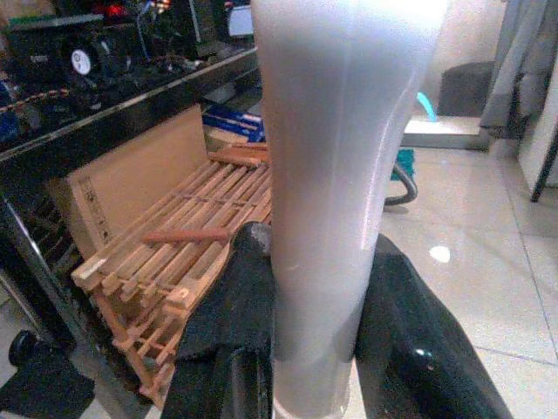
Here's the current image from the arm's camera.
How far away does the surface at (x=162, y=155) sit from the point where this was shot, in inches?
~32.6 inches
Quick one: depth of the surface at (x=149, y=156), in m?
~0.789 meters
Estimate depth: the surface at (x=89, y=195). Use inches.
~25.7 inches
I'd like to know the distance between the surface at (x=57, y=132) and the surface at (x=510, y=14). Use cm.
~158.5 centimeters
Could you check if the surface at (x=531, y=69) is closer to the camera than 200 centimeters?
yes
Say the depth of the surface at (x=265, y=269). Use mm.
~69 millimeters
